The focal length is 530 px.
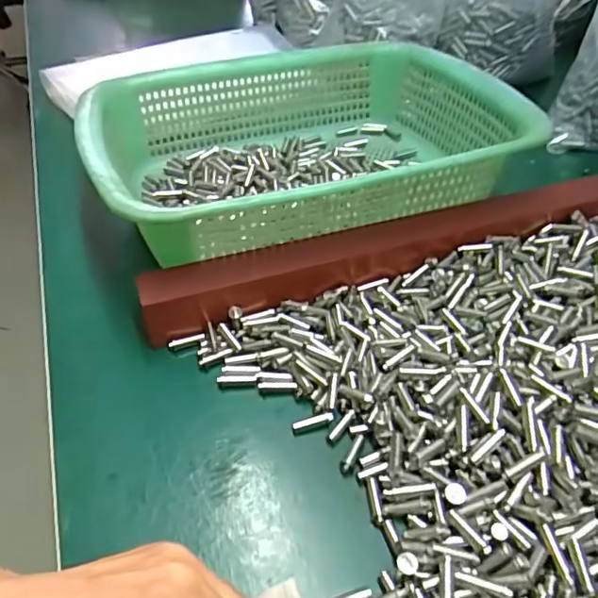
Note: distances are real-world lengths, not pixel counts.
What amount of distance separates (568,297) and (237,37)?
0.51 m

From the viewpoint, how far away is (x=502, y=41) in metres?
0.54

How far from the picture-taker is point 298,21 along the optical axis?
653 millimetres

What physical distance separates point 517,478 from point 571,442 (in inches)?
1.23

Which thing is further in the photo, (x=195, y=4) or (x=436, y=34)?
(x=195, y=4)

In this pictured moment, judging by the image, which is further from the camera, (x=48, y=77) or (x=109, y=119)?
(x=48, y=77)

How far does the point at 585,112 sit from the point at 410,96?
159 millimetres

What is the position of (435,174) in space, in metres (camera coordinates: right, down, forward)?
(0.086, -0.078, 0.333)

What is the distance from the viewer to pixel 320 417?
27.6 centimetres

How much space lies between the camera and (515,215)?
0.36 metres

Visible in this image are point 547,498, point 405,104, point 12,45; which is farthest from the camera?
point 12,45

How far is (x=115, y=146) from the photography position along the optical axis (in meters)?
0.41

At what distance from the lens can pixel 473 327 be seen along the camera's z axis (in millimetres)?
310

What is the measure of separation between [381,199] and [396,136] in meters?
0.18

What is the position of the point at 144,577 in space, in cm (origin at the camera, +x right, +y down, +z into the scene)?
(-5.0, 9.0, 17.1)

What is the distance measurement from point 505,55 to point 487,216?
0.28 m

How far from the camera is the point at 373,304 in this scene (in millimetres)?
330

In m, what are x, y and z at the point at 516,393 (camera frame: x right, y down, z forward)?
(0.108, 0.047, 0.263)

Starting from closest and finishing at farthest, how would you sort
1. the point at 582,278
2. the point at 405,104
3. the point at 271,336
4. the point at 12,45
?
the point at 271,336 < the point at 582,278 < the point at 405,104 < the point at 12,45

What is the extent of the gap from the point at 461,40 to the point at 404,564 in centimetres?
51.7

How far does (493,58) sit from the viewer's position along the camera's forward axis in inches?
21.65

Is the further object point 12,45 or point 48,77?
point 12,45

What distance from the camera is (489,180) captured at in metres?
0.36
